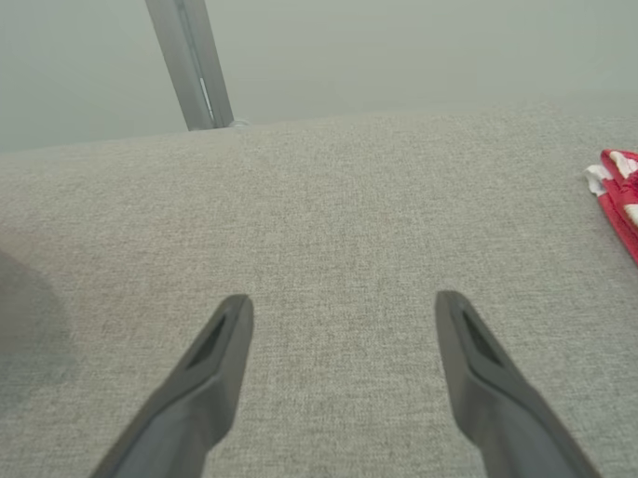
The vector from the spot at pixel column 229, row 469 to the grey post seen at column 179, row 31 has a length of 0.633 metres.
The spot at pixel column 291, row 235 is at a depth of 0.238 metres.
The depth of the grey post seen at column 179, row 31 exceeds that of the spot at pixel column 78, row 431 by 0.482 metres.
